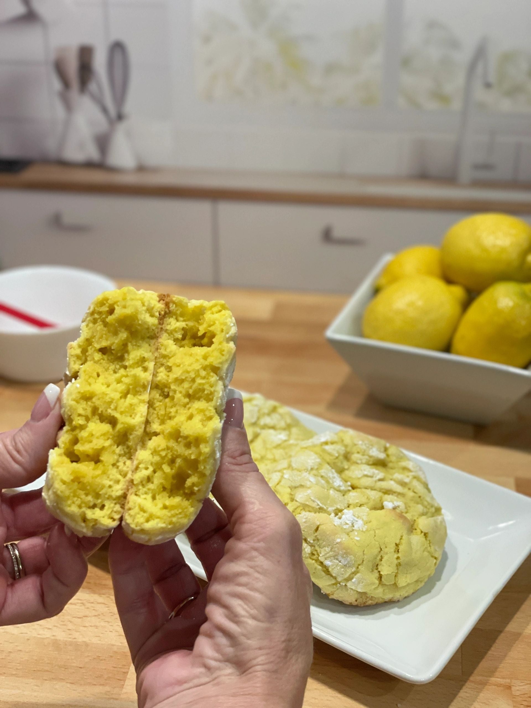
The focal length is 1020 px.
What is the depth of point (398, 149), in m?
0.930
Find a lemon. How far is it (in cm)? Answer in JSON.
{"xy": [416, 312], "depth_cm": 64.2}
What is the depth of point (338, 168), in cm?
94.8
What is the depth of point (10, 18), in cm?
93.6
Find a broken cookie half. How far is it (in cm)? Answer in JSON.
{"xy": [141, 415], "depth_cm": 48.9}
